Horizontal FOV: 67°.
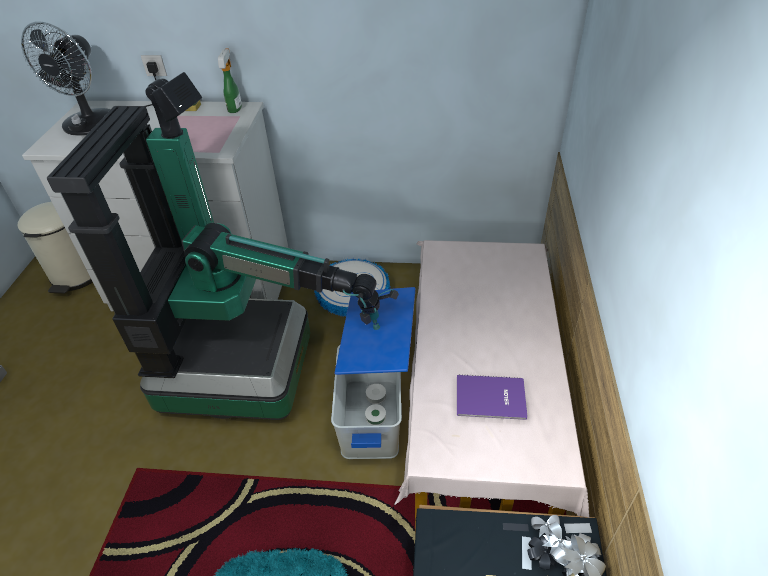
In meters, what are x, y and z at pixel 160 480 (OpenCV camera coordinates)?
(-0.803, 0.692, 2.086)

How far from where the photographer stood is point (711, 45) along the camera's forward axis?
3.500 feet

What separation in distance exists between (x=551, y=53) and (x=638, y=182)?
0.939m

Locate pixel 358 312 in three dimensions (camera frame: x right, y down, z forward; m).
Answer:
(-0.091, 0.088, 2.080)

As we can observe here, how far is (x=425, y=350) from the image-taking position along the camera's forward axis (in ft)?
6.418

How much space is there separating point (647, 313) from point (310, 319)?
5.310 feet

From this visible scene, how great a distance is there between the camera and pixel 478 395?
1.799m

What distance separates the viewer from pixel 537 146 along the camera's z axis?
241.3cm

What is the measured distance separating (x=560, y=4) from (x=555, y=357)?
122.9 cm

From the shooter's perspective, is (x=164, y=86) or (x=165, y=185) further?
(x=165, y=185)

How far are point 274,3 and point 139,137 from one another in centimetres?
72.5

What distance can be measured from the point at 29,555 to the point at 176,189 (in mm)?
1301

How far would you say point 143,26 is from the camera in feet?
7.298

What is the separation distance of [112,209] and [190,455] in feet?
3.296

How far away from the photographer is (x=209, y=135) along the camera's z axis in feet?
7.199

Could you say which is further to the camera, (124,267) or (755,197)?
(124,267)

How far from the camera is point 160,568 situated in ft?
6.104

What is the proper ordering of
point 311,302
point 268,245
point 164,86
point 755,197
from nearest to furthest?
point 755,197
point 164,86
point 268,245
point 311,302

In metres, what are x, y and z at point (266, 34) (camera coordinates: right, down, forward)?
(-0.446, -0.961, 2.201)

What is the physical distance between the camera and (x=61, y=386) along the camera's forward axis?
2421 millimetres

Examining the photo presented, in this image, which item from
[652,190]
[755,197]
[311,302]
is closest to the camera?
[755,197]

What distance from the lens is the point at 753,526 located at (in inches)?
34.22

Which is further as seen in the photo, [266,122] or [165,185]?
[266,122]
